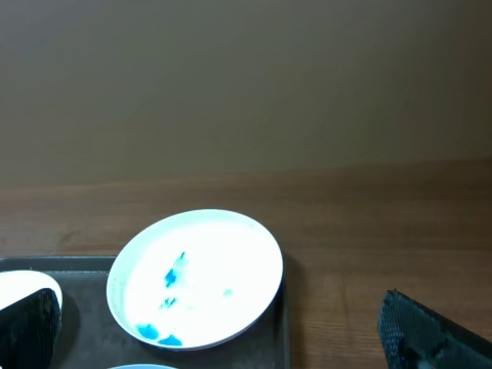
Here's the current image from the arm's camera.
The distance from the gripper fingertips to the tray at [281, 342] is what?
I'd put it at 21.9 centimeters.
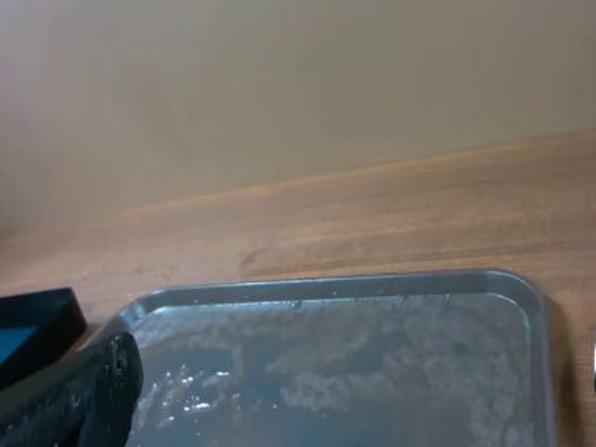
The distance from the gripper fingertips to the tray at [344, 315] is what?
I'd put it at 30.3 centimeters.
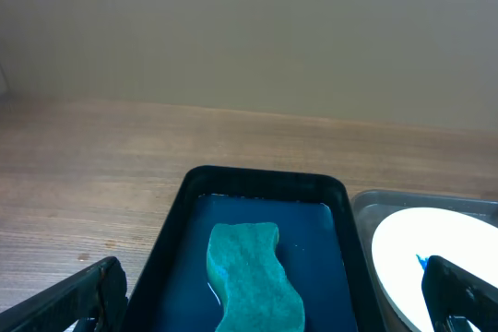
The distance from the gripper fingertips to the sponge is what?
I'd put it at 16.4 centimeters.
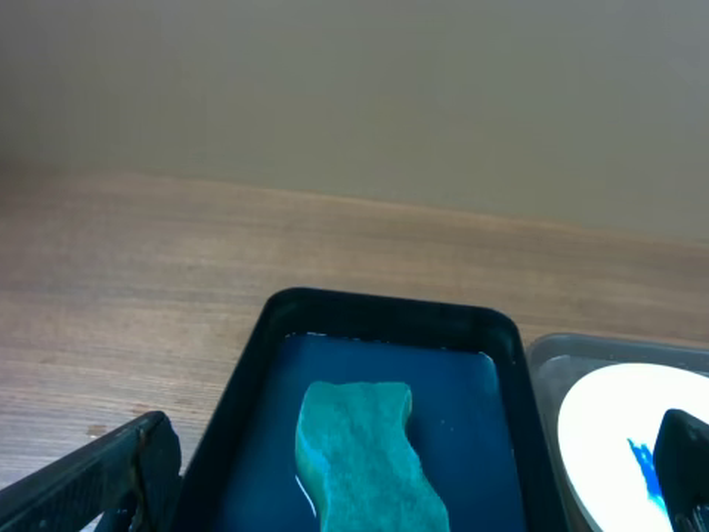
The distance from the gripper fingertips to the sponge at [374, 458] is what?
I'd put it at 17.5 centimeters.
